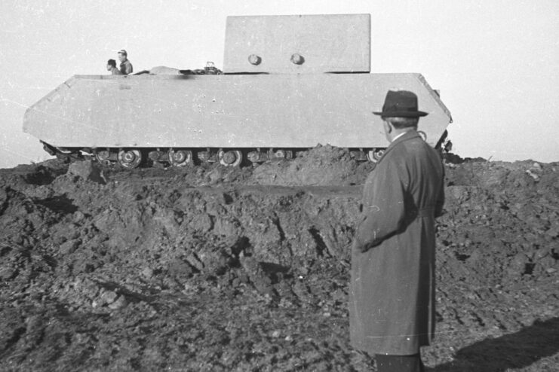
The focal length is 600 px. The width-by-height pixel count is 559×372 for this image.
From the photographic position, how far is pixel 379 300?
303 cm

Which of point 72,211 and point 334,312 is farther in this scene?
point 72,211

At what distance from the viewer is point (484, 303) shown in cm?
588

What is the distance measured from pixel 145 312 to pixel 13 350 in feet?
3.66

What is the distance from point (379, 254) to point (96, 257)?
488 centimetres

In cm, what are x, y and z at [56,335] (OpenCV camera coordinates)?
(-180, 121, 486)

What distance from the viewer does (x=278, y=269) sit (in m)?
6.74

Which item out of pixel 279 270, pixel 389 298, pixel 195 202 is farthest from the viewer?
pixel 195 202

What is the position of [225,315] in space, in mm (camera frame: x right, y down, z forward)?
(-487, 1160, 5375)

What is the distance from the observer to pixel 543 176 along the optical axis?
10.6 metres

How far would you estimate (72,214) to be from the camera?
8.19 meters

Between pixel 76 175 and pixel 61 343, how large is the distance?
19.6ft

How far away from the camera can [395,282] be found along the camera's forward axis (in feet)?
9.84

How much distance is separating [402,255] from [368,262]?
0.18m

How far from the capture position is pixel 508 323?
5.32 m

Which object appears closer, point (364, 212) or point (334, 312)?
point (364, 212)

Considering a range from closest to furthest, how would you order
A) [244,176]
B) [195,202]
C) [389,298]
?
[389,298]
[195,202]
[244,176]

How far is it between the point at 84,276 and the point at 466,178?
26.9ft

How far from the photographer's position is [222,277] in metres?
6.27

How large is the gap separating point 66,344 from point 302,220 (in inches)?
147

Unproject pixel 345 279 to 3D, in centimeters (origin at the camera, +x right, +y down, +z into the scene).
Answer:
(72, 101, 651)

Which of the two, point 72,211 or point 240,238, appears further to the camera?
point 72,211

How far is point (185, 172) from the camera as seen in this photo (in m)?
16.0
